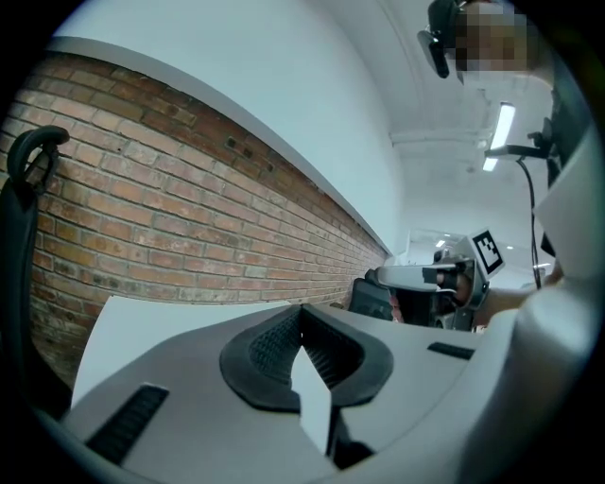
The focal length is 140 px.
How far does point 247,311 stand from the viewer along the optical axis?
543mm

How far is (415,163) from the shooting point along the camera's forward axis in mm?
2077

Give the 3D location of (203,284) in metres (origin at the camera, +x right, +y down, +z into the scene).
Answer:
(-0.364, 0.164, 0.455)

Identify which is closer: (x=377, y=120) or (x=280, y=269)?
(x=280, y=269)

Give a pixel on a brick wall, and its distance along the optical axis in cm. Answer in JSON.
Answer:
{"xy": [189, 227], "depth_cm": 39.7}

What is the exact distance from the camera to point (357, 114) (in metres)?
0.782

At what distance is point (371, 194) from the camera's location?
1.132m

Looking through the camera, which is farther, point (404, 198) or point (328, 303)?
point (404, 198)

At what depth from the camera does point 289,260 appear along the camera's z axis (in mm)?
755

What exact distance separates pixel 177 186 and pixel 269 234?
0.406 m

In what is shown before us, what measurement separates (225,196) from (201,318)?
0.435 metres

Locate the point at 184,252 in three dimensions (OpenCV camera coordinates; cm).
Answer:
(-39.1, 4.4, 39.6)

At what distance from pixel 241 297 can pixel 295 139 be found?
2.248 ft

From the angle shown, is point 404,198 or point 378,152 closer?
point 378,152

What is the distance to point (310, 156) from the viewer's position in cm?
54.2

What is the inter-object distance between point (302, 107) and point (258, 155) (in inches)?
10.60

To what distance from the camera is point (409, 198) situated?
2.717m

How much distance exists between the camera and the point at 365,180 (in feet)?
3.239
